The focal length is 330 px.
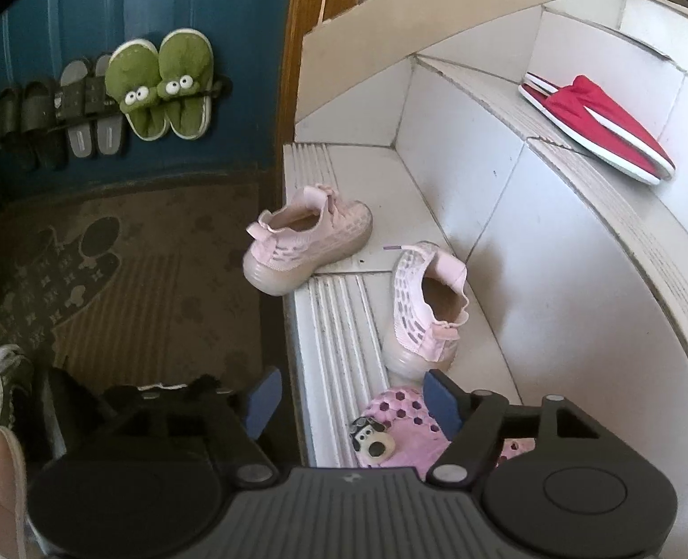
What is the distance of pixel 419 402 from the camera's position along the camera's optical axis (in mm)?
226

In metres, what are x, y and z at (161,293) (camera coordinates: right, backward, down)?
(-0.308, -0.505, 0.021)

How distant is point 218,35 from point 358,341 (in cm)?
66.7

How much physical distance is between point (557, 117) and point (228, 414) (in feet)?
1.30

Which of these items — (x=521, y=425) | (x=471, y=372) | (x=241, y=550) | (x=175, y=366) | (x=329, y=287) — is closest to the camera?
(x=241, y=550)

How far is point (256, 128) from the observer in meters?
0.71

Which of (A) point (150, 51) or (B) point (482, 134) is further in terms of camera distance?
(A) point (150, 51)

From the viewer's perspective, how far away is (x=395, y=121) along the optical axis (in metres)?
0.52

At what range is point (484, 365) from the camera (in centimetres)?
29.5

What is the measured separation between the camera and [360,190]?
17.91 inches

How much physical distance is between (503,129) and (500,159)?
0.03 meters

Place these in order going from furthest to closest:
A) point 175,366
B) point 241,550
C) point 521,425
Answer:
point 175,366, point 521,425, point 241,550

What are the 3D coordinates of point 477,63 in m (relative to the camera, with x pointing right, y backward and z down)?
(0.219, -0.438, -0.363)

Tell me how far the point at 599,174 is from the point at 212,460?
0.34 m

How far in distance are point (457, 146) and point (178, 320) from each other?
0.47 meters

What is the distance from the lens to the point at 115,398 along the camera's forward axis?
290 millimetres

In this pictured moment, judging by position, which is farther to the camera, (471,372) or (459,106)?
(459,106)

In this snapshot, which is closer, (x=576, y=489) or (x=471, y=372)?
(x=576, y=489)

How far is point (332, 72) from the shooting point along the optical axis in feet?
1.43

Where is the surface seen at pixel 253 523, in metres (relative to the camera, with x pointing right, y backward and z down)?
(-0.015, -0.043, 0.040)

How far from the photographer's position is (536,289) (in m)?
0.25

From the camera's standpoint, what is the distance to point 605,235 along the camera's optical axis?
0.17 meters

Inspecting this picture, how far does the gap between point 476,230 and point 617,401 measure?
23.2 cm
